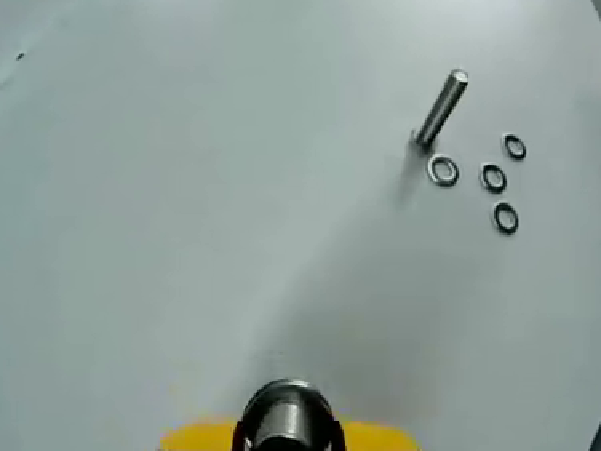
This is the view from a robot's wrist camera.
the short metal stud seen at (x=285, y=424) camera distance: 9.4 centimeters
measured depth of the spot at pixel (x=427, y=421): 13.8 centimeters
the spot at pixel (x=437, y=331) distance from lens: 15.3 centimeters
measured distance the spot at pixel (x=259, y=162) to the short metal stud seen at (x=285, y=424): 13.2 centimeters
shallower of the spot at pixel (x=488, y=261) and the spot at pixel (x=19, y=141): the spot at pixel (x=488, y=261)
